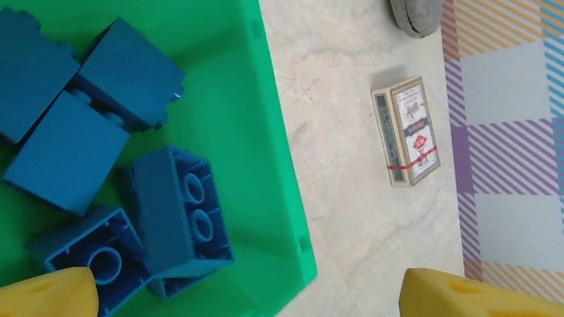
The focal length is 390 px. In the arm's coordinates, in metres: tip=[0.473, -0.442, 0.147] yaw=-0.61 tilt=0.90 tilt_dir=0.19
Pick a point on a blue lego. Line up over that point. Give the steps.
Blue lego: at (2, 79)
Spot straight below the gripper: (122, 256)
Error right in the image ≈ -0.043 m
Error up in the image ≈ 0.064 m
Image right, in the arm's axes = (cos(yaw), sin(yaw)) = (cos(-0.61), sin(-0.61)) = (0.820, -0.573)
Image up, in the arm's axes = (-sin(yaw), cos(yaw)) = (0.573, 0.820)
Move = error right × image right + error up × image up = -0.043 × (0.820, -0.573) + 0.064 × (0.573, 0.820) = (0.001, 0.077) m
Goal = tip + move = (0.473, -0.442) + (0.001, 0.077) = (0.474, -0.365) m
Length of the move = √(0.001² + 0.077²) = 0.077 m
Lined up before the move (within 0.02 m)? 0.077 ≥ 0.02, so no
